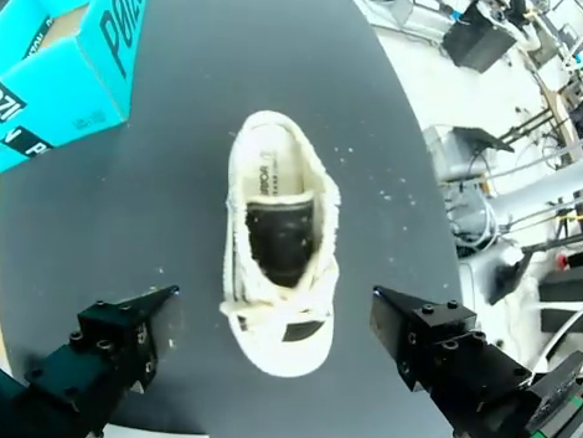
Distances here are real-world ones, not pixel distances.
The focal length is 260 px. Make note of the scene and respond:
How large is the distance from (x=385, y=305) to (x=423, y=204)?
29.0 cm

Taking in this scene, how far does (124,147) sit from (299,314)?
0.269 meters

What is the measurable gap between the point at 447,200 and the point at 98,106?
1.159 m

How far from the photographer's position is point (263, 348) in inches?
7.77

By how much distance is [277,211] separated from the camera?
205mm

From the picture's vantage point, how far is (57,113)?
190 millimetres

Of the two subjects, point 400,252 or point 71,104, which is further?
point 400,252

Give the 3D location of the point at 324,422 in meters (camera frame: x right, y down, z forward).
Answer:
(0.044, 0.247, 0.246)

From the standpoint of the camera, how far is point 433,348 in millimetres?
61

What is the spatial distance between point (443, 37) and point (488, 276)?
6.080 feet

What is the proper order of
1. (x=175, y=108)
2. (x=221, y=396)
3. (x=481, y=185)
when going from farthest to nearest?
(x=481, y=185) → (x=175, y=108) → (x=221, y=396)

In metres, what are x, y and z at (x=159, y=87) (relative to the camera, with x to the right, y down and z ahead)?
(-0.174, -0.173, 0.284)

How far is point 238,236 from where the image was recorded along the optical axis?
0.190 m

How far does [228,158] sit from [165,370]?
9.84 inches

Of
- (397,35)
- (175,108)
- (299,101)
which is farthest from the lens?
(397,35)

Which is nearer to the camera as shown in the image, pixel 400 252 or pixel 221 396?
pixel 221 396

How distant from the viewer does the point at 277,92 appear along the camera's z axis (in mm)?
318

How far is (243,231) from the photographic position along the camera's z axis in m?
0.192

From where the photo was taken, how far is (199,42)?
1.021ft

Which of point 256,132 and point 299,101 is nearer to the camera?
point 256,132

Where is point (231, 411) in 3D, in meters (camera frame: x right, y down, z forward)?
(-0.062, 0.216, 0.229)

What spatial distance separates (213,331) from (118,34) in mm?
374

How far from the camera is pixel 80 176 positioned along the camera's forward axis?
24.0 centimetres
